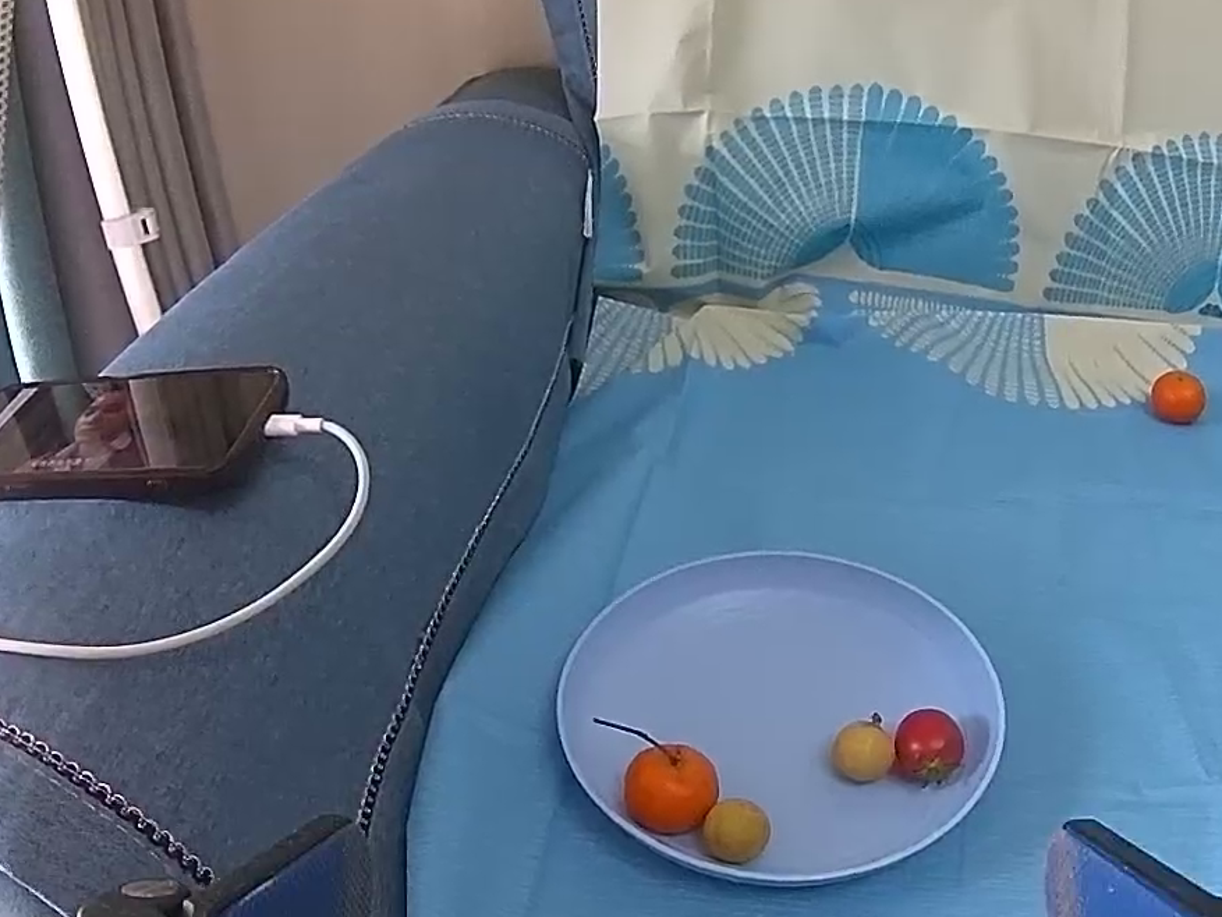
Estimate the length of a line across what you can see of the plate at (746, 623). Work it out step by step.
True span ≈ 19.9 cm
Edges: (556, 719), (1006, 719)
Span in the image = 1006 - 556 = 450 px
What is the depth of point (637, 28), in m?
0.69
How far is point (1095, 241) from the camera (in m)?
0.73
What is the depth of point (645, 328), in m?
0.77
